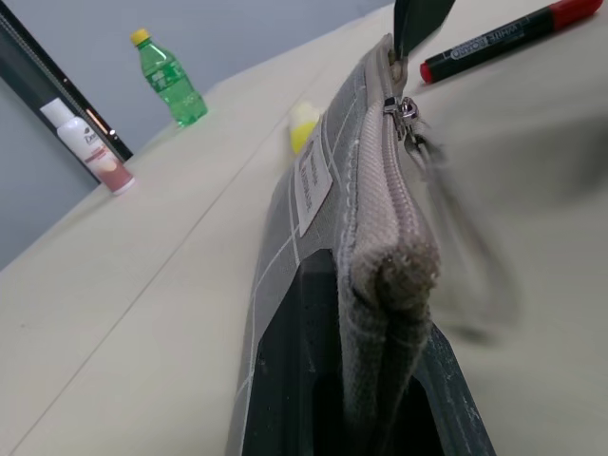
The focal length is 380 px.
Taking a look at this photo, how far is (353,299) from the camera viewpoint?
5.7 cm

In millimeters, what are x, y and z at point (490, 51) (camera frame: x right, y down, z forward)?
(153, -145, 301)

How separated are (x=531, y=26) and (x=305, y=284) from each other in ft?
1.077

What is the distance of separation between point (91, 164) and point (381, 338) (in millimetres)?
594

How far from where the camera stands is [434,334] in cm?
7.0

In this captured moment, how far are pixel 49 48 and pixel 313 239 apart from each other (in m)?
0.907

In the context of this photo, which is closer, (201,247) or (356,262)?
(356,262)

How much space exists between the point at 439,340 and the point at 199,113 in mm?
709

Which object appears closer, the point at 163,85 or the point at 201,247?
the point at 201,247

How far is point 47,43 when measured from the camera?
76.3cm

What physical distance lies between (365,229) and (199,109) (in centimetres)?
70.3

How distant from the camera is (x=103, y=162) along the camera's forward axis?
1.789 ft

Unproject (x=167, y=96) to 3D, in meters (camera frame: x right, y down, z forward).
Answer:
(-0.250, -0.245, 0.684)

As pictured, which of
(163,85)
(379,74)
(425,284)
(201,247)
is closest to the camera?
(425,284)

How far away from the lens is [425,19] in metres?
0.138

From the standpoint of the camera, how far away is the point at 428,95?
31.1 cm

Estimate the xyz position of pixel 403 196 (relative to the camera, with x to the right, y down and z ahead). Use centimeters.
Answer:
(1.8, -0.6, 6.7)

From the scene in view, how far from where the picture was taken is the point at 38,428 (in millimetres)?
237

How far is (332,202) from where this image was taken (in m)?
0.134

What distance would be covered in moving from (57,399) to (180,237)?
153 millimetres

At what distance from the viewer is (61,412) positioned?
0.238m

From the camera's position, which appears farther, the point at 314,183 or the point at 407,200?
the point at 314,183

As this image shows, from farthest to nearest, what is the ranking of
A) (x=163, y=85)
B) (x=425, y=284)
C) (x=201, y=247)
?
(x=163, y=85)
(x=201, y=247)
(x=425, y=284)
